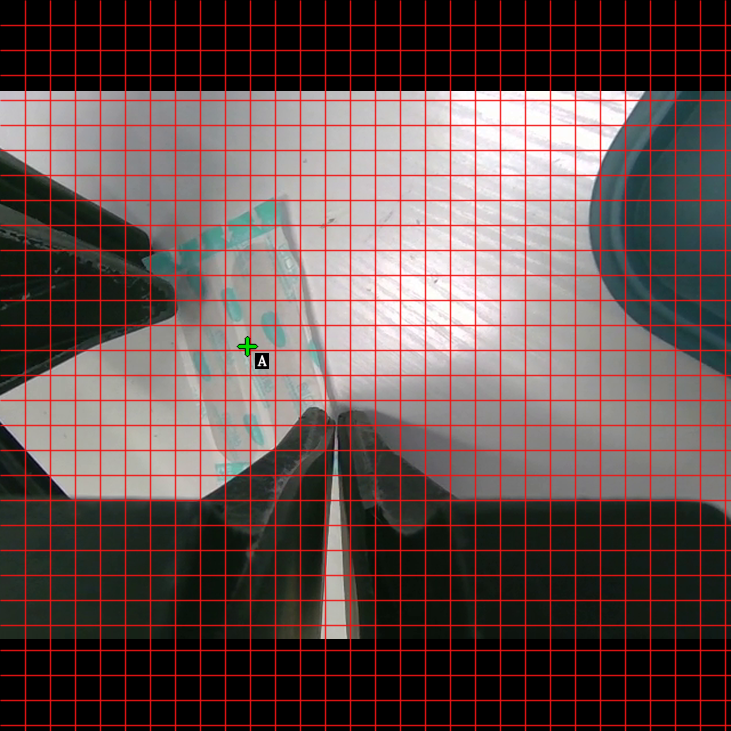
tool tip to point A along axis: 30 mm.
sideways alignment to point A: 31 mm to the left.
